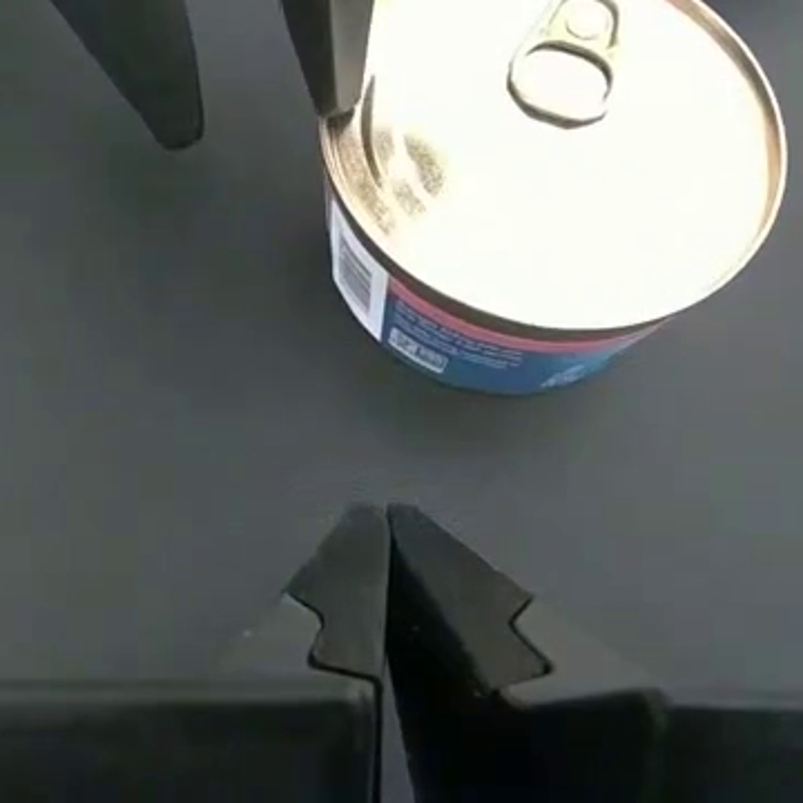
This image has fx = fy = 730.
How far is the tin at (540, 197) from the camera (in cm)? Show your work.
True size ≈ 8.9 cm
Endpoints: (329, 197), (779, 197)
Size in the image = 779 - 329 = 450 px
Distance = focal length · true size / size in the image = 730 · 8.9 / 450 = 14.4 cm
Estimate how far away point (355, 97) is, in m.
0.13
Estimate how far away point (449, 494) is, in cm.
15.7
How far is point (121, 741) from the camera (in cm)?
3.4
